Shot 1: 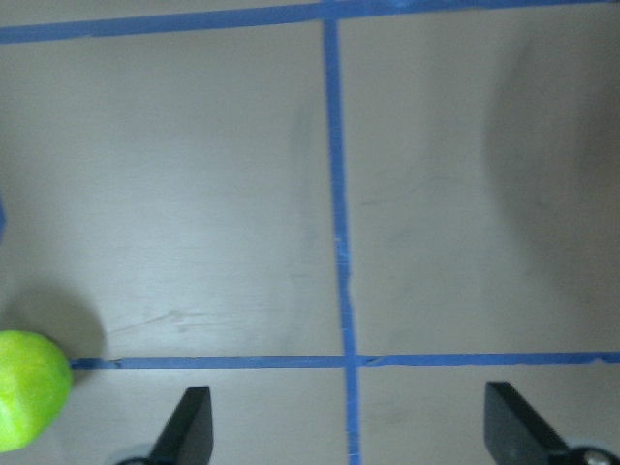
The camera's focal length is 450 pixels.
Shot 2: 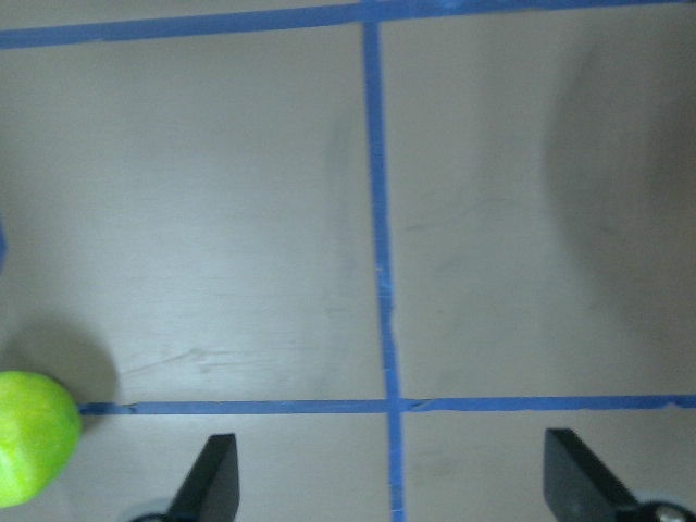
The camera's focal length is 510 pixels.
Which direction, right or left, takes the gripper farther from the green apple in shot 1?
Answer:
right
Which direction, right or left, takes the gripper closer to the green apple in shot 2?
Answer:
left
